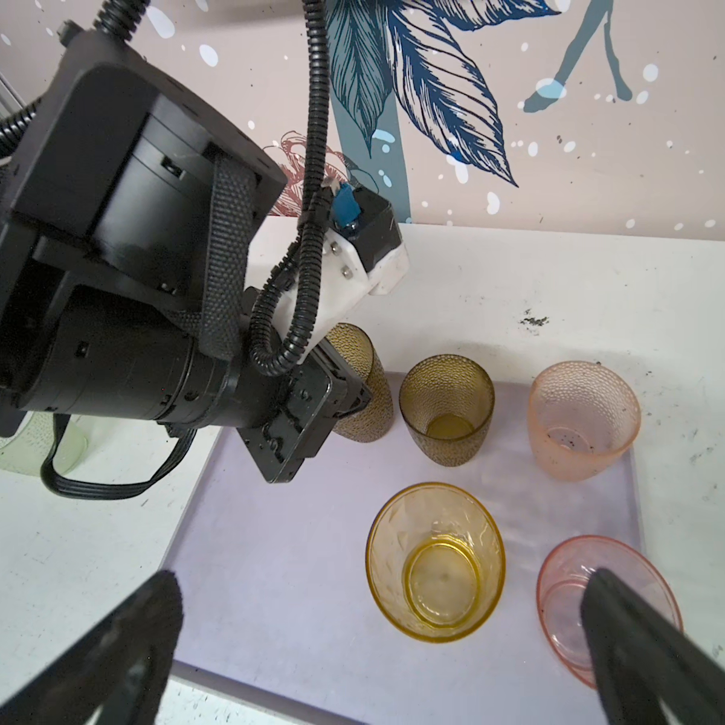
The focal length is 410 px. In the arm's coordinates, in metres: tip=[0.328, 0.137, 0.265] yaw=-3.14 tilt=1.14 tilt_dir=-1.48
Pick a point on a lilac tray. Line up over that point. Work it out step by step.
Lilac tray: pixel (283, 565)
Spot straight below the gripper: (445, 662)
Offset right in the image ≈ -0.130 m
Offset up in the image ≈ 0.065 m
Image right, in the arm's axes = (cos(yaw), sin(yaw)) = (cos(-3.14), sin(-3.14)) = (-1.000, -0.002)
Image up, in the arm's axes = (-sin(yaw), cos(yaw)) = (0.002, -1.000)
Move = offset right × image right + offset up × image up = -0.130 × (-1.000, -0.002) + 0.065 × (0.002, -1.000) = (0.130, -0.065) m
Goal = tip + move = (0.328, 0.137) + (0.130, -0.065) = (0.458, 0.072) m
Distance to move = √(0.130² + (-0.065)²) = 0.145 m
Lined up already (within 0.02 m)? 0.145 ≥ 0.02, so no
